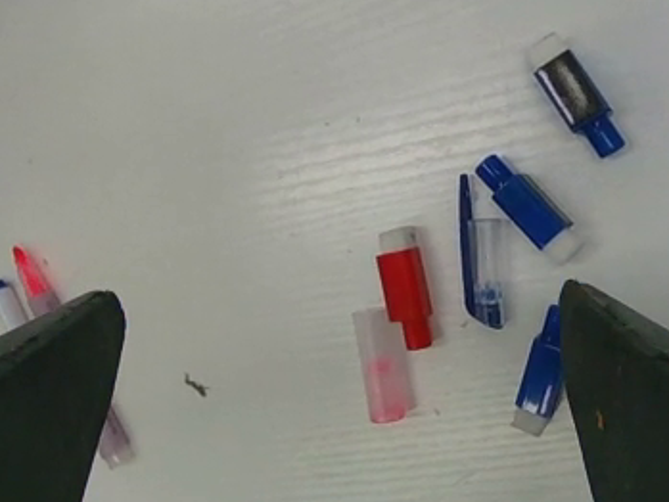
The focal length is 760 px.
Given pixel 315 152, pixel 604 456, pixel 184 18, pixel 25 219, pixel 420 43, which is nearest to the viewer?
pixel 604 456

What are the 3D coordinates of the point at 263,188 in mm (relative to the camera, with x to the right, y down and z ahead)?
(-26, -23, 283)

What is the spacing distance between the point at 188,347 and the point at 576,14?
189 millimetres

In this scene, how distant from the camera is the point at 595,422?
0.126 m

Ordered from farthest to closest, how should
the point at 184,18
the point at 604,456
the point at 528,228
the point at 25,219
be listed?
the point at 25,219, the point at 184,18, the point at 528,228, the point at 604,456

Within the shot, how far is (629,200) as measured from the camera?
226 millimetres

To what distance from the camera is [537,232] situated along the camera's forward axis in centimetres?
22.7

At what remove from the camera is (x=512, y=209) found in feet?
0.755

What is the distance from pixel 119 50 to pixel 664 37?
20.7cm

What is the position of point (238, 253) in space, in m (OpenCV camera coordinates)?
(-0.036, 0.001, 0.290)

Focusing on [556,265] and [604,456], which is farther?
[556,265]

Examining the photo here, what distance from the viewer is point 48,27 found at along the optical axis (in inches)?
12.74

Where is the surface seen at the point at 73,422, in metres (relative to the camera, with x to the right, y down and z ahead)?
(-0.043, 0.028, 0.128)

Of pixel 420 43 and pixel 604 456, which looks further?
pixel 420 43

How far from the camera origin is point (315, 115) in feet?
0.888

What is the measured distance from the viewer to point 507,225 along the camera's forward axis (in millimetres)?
242

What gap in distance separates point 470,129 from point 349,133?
44 millimetres

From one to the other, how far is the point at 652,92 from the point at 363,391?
5.47 inches

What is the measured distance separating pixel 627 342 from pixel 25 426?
8.8 centimetres

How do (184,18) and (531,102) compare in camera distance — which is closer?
(531,102)

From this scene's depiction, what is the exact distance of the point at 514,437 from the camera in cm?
24.9

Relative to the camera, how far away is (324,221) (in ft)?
0.895

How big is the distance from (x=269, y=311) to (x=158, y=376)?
0.200 ft
